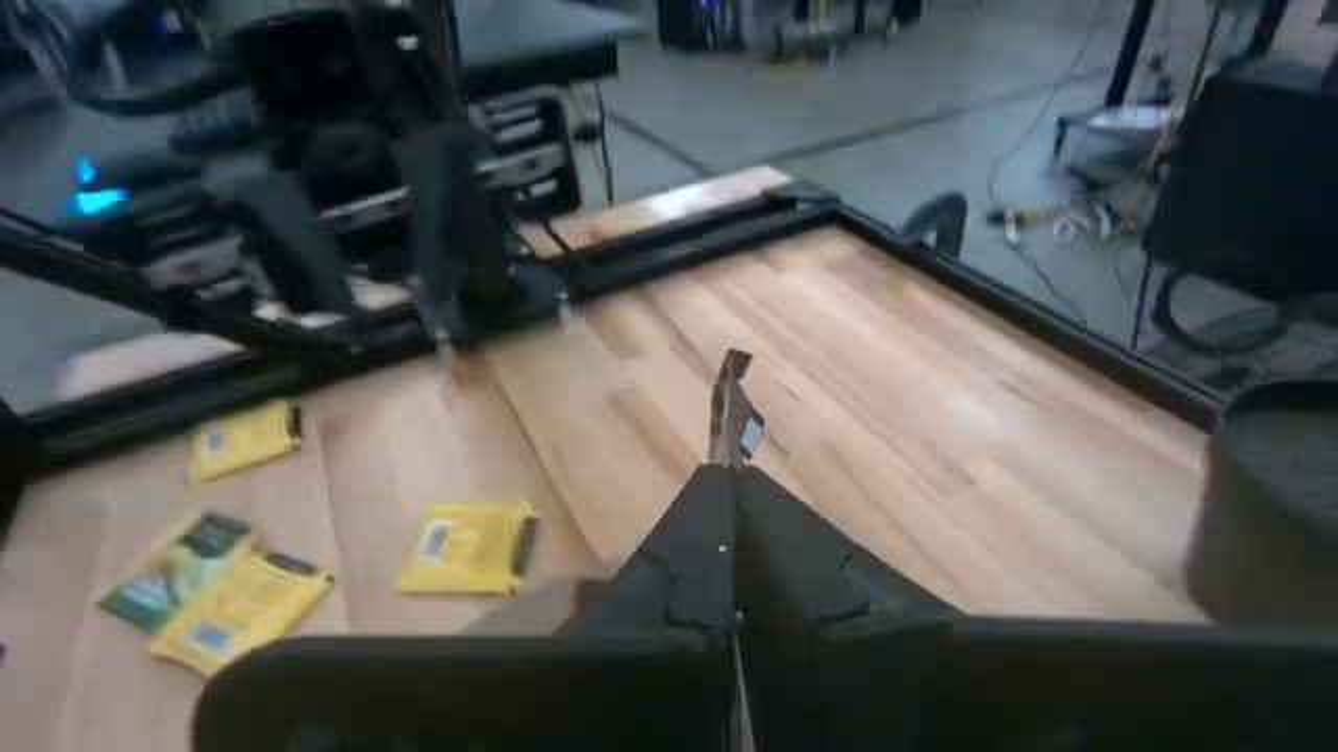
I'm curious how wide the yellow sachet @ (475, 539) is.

Approximately 7 cm.

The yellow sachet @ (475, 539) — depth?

The camera is 41 cm from the yellow sachet @ (475, 539).

